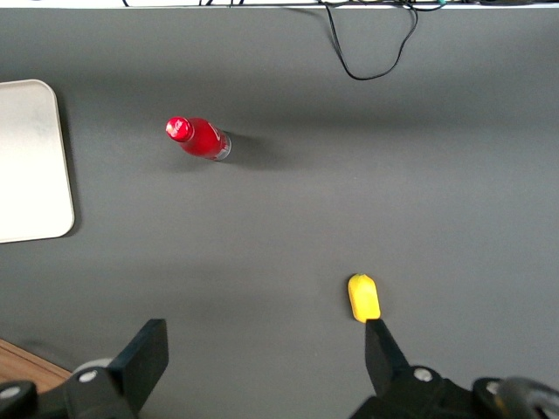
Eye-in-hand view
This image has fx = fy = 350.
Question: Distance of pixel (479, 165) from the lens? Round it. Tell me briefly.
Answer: Close to 60 cm.

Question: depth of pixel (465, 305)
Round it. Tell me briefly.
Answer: 63 cm or so.

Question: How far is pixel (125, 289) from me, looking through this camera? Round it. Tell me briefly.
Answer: Somewhere near 63 cm.

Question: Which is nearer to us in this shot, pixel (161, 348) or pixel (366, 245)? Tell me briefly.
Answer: I'd say pixel (161, 348).

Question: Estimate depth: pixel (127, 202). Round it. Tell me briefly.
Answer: Pixel (127, 202) sits about 61 cm away.

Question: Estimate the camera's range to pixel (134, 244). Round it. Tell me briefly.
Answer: The depth is 62 cm.

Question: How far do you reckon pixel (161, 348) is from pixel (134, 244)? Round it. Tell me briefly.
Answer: About 53 cm.

